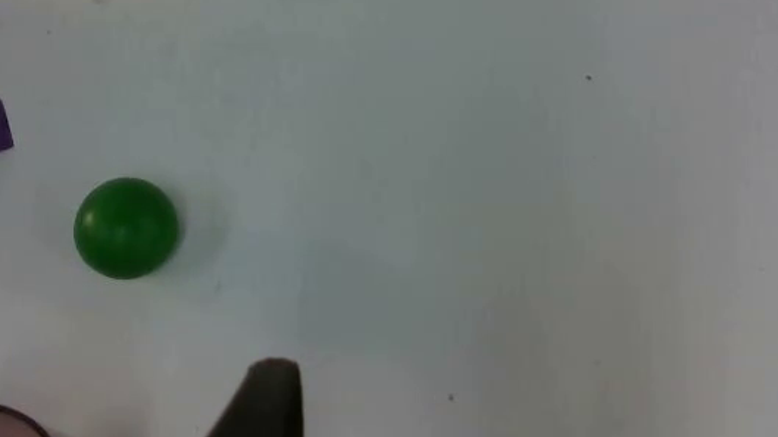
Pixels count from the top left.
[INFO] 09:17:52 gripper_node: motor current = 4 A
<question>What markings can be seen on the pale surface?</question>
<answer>A few small dark specks</answer>
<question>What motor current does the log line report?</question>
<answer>4 A</answer>
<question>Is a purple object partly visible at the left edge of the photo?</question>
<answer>Yes, part of a purple object is visible at the left edge.</answer>
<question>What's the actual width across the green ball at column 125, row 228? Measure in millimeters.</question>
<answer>44 mm</answer>
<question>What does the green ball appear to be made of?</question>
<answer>Smooth, glossy plastic</answer>
